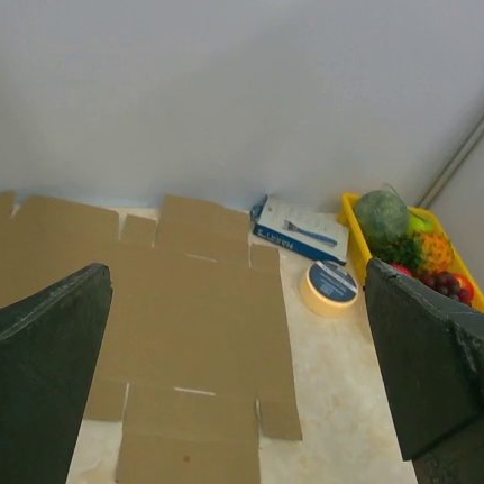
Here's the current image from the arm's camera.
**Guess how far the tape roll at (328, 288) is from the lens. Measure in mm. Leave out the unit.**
781

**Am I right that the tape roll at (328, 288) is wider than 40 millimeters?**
yes

